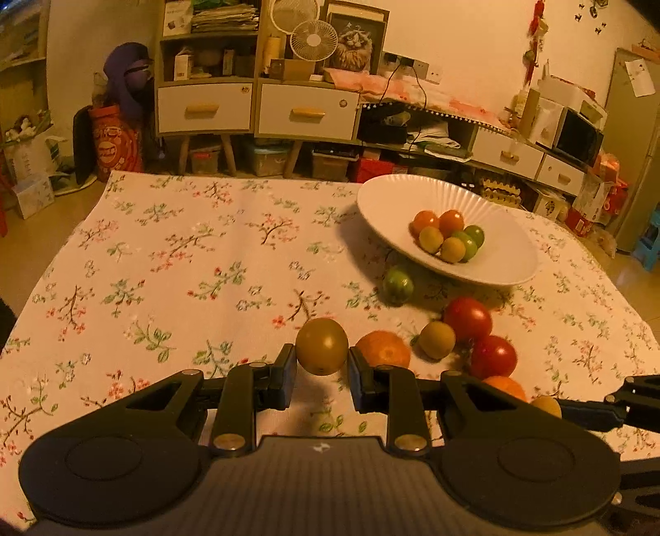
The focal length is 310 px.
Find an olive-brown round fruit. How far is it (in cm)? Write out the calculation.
Position in the image: (322, 345)
Edges: (322, 317), (322, 375)
Span in pixels = 375 - 317 = 58 px
Real span ≈ 2.8 cm
Distance = focal length · real span / span in pixels = 310 · 2.8 / 58 = 15.0 cm
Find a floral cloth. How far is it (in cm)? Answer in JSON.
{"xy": [165, 256], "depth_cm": 25.1}
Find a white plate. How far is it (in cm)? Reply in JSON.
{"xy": [507, 264], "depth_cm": 28.0}
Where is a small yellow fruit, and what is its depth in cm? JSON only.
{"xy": [437, 339], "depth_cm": 20.4}
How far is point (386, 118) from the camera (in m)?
1.038
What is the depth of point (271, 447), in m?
0.060
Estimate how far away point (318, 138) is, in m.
1.081
